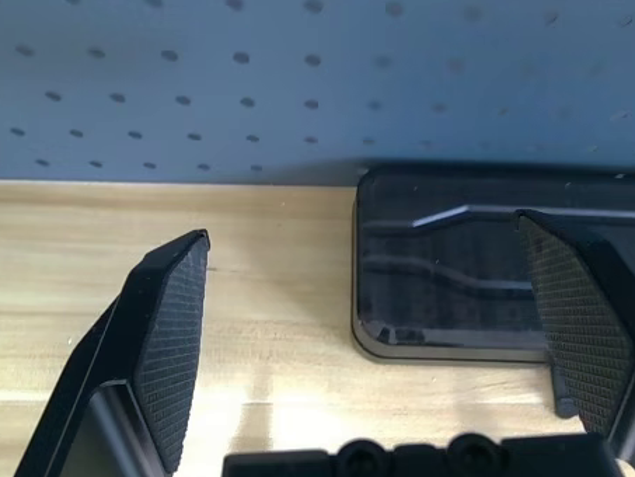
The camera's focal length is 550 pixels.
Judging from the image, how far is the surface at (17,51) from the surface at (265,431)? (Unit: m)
0.174
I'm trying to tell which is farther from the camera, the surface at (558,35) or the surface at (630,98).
surface at (630,98)
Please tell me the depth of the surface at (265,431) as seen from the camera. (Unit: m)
0.221
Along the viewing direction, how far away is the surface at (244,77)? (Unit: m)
0.218
